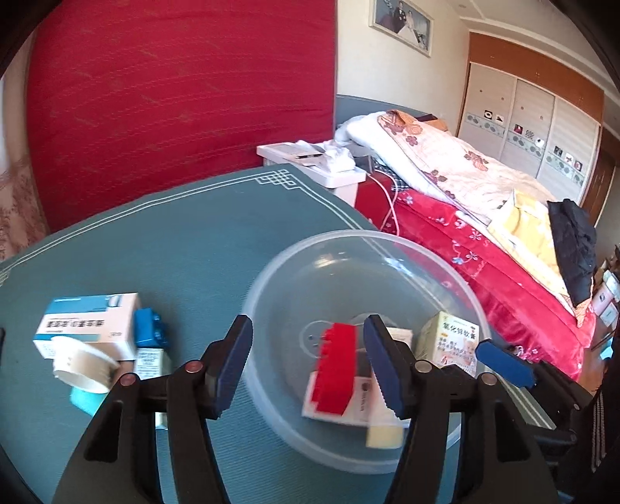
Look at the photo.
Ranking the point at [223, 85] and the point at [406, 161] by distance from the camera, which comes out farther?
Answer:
the point at [406, 161]
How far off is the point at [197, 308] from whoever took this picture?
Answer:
21.8 cm
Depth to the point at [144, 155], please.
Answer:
79.4 cm
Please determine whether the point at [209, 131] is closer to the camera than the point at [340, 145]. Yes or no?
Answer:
yes
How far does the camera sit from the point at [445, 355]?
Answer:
14.9 cm
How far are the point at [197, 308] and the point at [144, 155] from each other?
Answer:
97.0 cm
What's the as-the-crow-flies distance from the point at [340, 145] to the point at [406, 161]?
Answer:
42.0 cm
